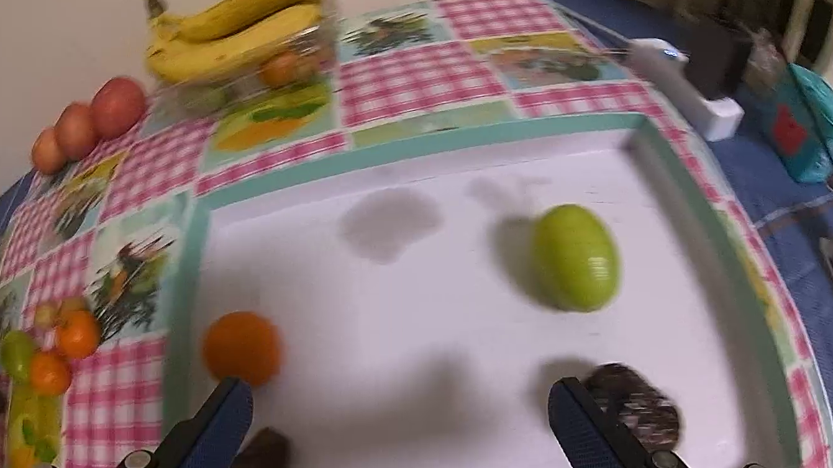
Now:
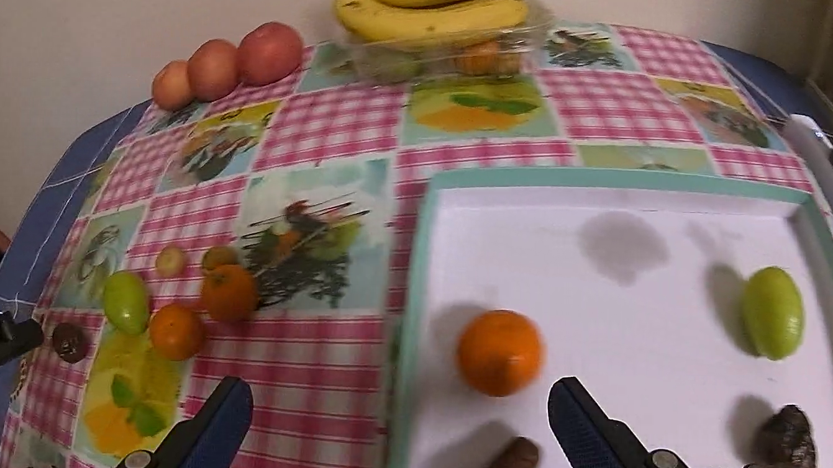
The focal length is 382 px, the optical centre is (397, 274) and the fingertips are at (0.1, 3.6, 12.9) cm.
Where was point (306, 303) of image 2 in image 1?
[131, 331]
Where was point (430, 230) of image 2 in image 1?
[200, 252]
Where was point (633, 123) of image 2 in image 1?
[421, 93]
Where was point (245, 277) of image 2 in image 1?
[87, 319]
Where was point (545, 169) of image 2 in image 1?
[307, 166]
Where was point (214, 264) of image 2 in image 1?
[69, 312]
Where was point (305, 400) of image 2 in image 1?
[133, 414]
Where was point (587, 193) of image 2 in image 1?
[349, 178]
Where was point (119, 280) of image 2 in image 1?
[12, 339]
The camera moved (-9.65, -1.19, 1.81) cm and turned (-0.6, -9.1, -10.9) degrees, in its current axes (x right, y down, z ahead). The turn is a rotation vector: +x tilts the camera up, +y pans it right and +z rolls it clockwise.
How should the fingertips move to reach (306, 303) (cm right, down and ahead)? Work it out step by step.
Same point in image 1: (131, 331)
Lens distortion: too large to triangulate
Depth by eye ≈ 21.9 cm
Right of the camera = (x − centre x) × depth ÷ focal length = (306 − 397) × 21.9 ÷ 382 = -5.2 cm
Down from the camera = (y − centre y) × depth ÷ focal length = (303 − 274) × 21.9 ÷ 382 = 1.7 cm
From the fingertips = (right, down, depth) − fingertips = (-5.2, 1.7, 21.9) − (0.1, 3.6, 12.9) = (-5.3, -1.9, 9.0) cm
Is that point where the fingertips would close? no
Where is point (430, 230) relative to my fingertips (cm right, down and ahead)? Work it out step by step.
Same point in image 1: (200, 252)
Lens distortion: too large to triangulate
Depth by eye ≈ 20.1 cm
Right of the camera = (x − centre x) × depth ÷ focal length = (430 − 397) × 20.1 ÷ 382 = 1.7 cm
Down from the camera = (y − centre y) × depth ÷ focal length = (230 − 274) × 20.1 ÷ 382 = -2.3 cm
From the fingertips = (right, down, depth) − fingertips = (1.7, -2.3, 20.1) − (0.1, 3.6, 12.9) = (1.6, -5.9, 7.2) cm
Is that point where the fingertips would close? no
